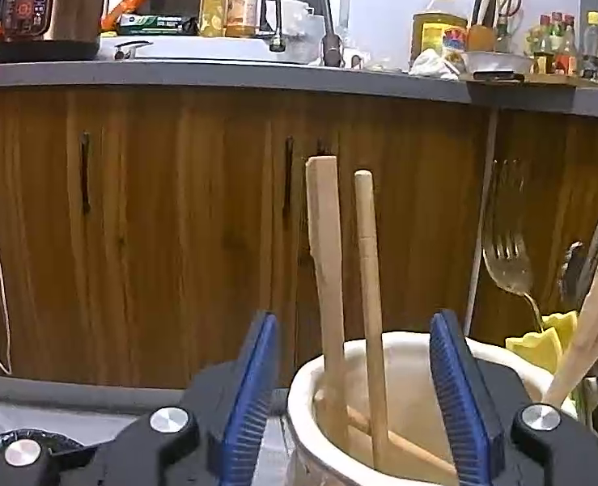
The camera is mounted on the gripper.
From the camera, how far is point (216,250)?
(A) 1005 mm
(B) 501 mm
A

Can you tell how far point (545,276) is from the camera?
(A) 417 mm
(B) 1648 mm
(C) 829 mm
C

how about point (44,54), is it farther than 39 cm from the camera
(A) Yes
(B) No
A

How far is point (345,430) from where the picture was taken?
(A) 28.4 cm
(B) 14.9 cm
B

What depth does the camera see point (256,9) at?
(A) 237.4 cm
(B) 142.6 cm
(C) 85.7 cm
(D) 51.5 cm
B

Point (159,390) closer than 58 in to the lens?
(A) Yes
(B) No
A

